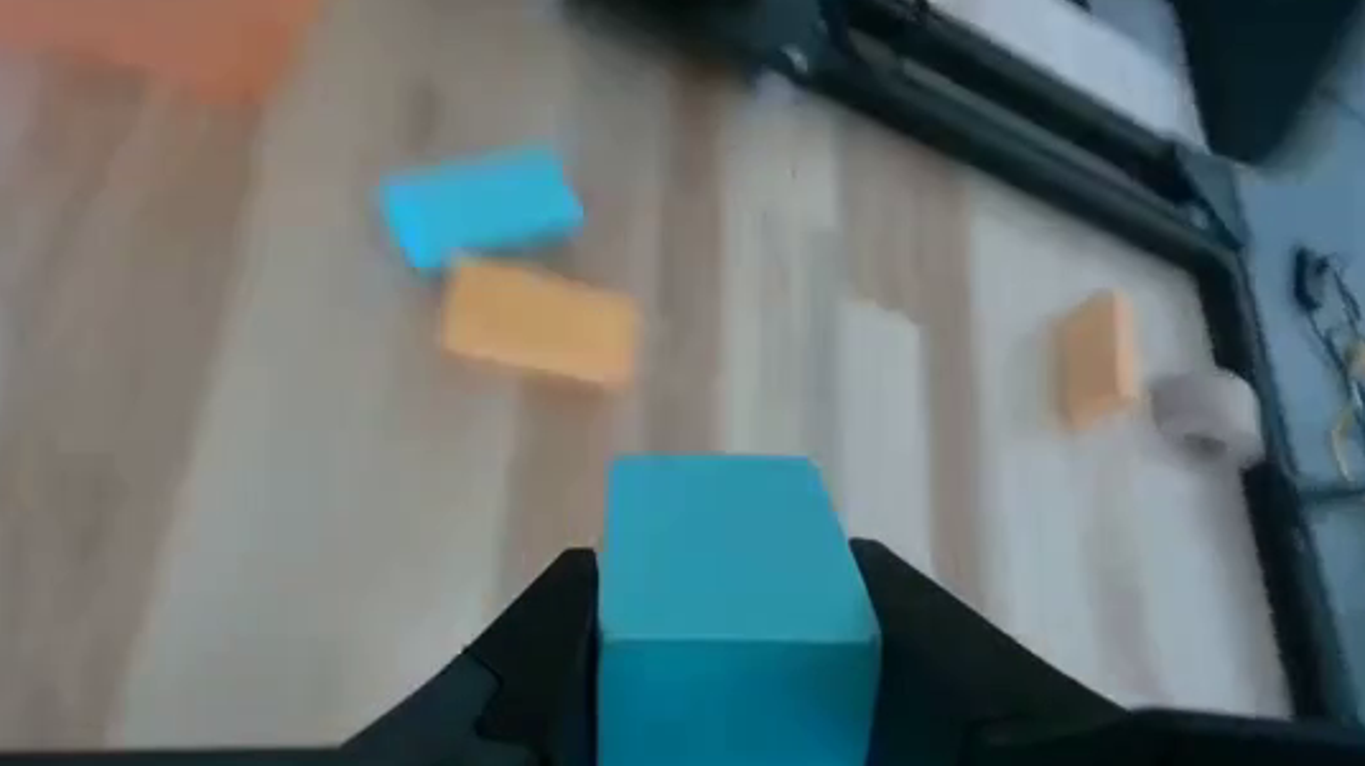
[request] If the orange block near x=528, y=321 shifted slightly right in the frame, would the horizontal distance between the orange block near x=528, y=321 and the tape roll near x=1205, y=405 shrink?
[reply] yes
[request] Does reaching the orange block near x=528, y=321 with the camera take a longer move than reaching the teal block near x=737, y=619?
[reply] yes
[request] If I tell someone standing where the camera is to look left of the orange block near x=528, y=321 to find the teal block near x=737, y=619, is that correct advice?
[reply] no
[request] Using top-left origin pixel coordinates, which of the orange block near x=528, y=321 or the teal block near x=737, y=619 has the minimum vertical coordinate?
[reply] the orange block
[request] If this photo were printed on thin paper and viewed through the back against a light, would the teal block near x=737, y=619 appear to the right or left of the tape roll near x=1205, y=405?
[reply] right
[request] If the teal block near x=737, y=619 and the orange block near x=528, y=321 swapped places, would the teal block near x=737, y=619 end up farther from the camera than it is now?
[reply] yes
